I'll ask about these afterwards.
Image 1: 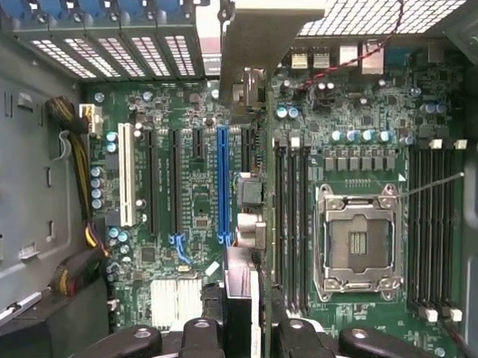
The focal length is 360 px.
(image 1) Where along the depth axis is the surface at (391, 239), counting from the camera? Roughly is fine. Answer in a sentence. The depth of the surface at (391, 239) is 311 mm.
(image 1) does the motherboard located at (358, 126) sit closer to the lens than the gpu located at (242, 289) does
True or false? False
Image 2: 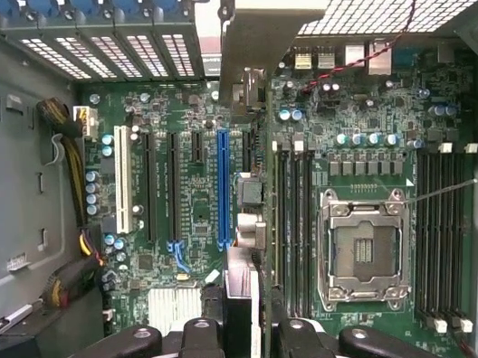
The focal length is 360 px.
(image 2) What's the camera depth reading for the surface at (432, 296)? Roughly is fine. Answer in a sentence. Relative to the camera, the surface at (432, 296) sits at a depth of 299 mm.
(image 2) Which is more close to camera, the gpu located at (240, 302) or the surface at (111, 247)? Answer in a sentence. Of the surface at (111, 247) and the gpu located at (240, 302), the one nearer the lens is the gpu located at (240, 302).
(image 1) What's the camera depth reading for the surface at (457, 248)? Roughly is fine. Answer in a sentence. Measured from the camera, the surface at (457, 248) is 317 mm away.
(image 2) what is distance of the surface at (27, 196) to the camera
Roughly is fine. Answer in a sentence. Along the camera's viewing axis, the surface at (27, 196) is 218 mm out.
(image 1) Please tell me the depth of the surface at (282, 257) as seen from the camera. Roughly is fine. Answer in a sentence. The surface at (282, 257) has a depth from the camera of 307 mm.
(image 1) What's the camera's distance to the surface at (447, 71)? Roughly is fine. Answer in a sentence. Looking through the camera, the surface at (447, 71) is about 313 mm away.
